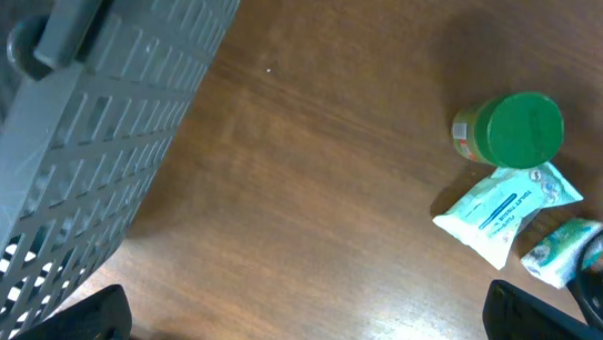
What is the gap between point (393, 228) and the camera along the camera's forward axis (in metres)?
0.397

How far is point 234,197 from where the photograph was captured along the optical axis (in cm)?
40.2

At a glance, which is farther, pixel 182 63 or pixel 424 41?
pixel 424 41

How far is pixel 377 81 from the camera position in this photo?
383mm

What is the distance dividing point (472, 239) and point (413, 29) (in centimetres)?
22.8

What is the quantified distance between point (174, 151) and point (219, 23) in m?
0.150

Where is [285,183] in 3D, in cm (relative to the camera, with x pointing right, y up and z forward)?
(-1.7, -1.5, 39.8)

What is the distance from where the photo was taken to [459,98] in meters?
0.381

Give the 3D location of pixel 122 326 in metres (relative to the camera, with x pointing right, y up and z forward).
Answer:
(-0.046, -0.040, 0.093)

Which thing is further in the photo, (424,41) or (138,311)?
(138,311)

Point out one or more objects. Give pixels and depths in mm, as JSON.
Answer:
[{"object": "grey slotted basket", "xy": [76, 119], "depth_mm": 170}, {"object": "small packet", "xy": [559, 251], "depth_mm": 364}]

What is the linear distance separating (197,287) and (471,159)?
0.333 m

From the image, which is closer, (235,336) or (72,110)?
(72,110)

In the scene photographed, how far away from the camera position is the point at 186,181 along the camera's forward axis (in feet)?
1.320

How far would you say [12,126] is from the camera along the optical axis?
0.491 ft

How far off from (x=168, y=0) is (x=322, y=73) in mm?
209

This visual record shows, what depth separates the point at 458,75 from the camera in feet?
1.243

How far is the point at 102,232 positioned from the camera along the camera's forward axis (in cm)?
31.0
